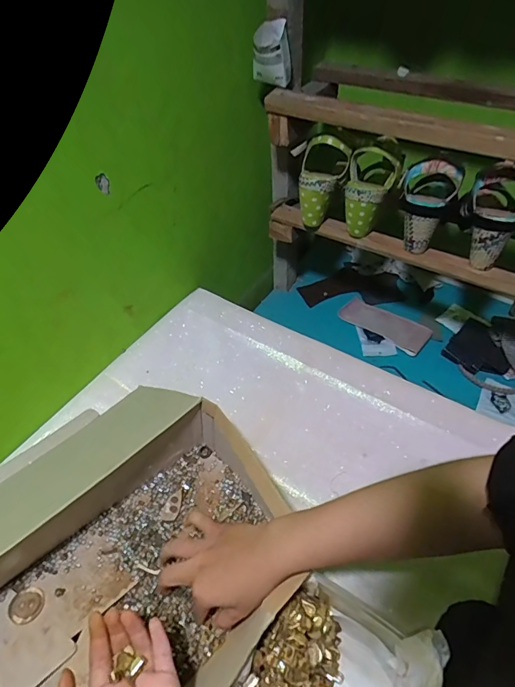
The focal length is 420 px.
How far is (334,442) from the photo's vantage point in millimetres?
594

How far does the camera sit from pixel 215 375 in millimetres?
674

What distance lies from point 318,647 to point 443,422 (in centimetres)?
33.0

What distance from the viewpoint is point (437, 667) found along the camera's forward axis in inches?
14.34

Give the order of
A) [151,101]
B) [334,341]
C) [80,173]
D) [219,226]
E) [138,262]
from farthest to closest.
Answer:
[334,341], [219,226], [138,262], [151,101], [80,173]

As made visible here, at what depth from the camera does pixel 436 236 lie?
2.394ft

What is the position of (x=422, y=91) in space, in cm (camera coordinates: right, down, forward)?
(23.0, -35.2, 59.0)

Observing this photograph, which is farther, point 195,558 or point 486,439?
point 486,439

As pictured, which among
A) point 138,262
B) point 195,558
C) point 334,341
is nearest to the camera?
point 195,558

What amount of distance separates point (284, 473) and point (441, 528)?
0.834 ft

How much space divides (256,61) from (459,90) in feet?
0.94

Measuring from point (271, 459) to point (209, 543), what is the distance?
18.2cm

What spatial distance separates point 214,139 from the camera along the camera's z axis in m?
0.68

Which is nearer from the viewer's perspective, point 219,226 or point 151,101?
point 151,101

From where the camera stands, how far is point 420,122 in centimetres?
52.0

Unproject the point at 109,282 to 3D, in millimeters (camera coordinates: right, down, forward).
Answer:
(-215, -89, 613)

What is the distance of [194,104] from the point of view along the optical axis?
2.063ft

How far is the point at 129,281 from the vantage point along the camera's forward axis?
2.108 feet

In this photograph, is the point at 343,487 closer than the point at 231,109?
Yes

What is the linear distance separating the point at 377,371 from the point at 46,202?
510 millimetres

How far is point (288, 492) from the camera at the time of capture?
1.796 feet

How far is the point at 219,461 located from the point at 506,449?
35.0cm

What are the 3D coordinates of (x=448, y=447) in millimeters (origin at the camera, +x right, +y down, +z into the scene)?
(260, 141, 575)
